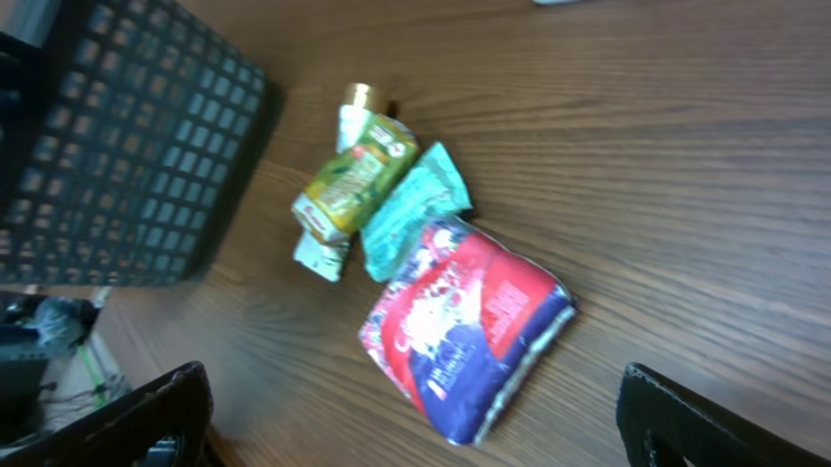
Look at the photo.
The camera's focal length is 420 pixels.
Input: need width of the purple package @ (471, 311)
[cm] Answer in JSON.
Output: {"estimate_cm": 12.2}
